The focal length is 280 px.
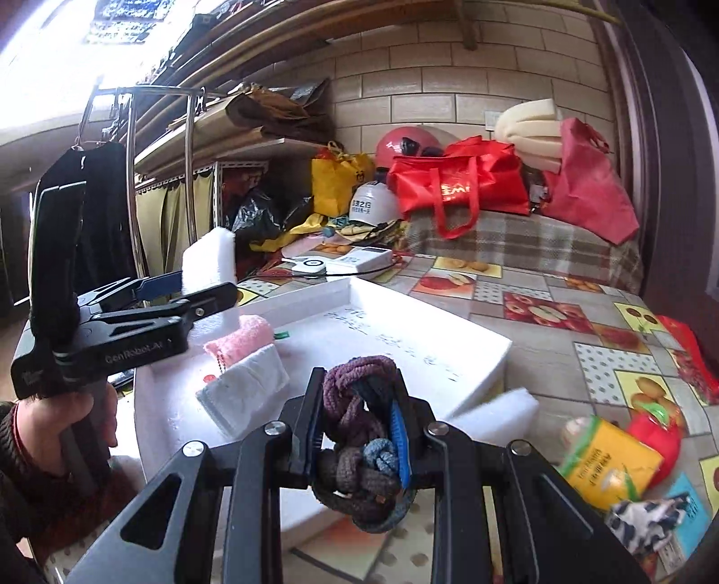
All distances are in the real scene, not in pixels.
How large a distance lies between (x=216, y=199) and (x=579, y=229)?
126.0cm

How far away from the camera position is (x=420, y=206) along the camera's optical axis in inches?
28.98

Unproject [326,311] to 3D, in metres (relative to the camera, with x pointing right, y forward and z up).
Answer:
(-0.043, 0.395, -0.009)

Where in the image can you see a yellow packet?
(606, 462)

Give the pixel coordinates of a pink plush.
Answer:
(240, 338)

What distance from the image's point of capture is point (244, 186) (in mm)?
1097

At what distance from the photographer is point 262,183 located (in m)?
1.104

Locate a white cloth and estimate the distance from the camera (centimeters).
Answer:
(245, 391), 19.4 centimeters

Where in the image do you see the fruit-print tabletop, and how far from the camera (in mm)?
[561, 314], 367 mm

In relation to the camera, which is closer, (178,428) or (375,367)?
(375,367)

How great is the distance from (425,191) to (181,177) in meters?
1.133

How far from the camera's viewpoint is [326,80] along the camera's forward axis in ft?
3.246

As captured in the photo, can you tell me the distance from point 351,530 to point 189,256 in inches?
9.73

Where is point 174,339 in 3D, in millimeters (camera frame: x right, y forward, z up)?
(-95, 121, -18)

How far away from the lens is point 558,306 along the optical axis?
0.397 metres

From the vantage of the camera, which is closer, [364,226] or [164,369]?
[164,369]

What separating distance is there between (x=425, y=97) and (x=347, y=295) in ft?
3.286

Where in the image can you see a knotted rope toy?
(359, 442)

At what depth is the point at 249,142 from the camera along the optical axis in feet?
2.486

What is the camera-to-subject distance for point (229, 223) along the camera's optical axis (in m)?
1.052

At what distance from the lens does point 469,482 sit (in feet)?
0.176

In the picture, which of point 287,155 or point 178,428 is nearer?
point 178,428
